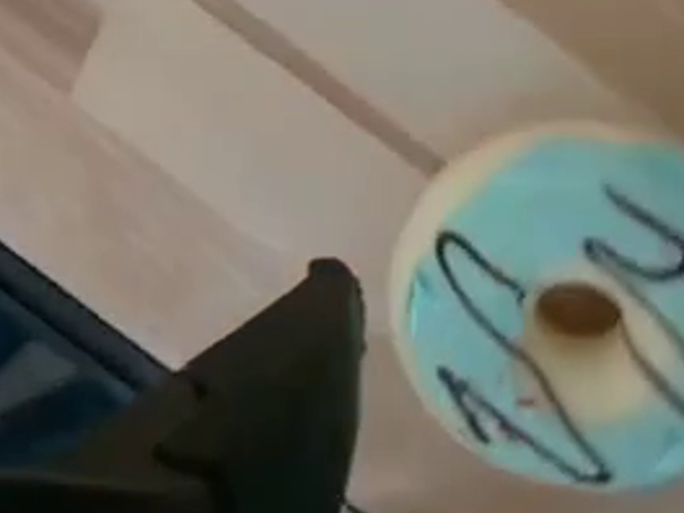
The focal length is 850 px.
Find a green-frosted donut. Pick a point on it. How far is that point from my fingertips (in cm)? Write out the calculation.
Where the fingertips would meet: pixel (535, 295), depth ≈ 10.9 cm
Green-frosted donut: pixel (568, 312), depth ≈ 17.3 cm
Forward = object depth - fingertip depth = 17.3 - 10.9 = 6.4 cm
Right of the fingertips ≈ 1.3 cm
Down from the fingertips ≈ 1.4 cm
Straight-line distance = √(forward² + right² + down²) = √(6.4² + 1.3² + 1.4²) = 6.7 cm
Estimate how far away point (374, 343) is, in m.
0.213
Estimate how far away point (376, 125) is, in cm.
19.2
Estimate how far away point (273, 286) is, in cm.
21.5
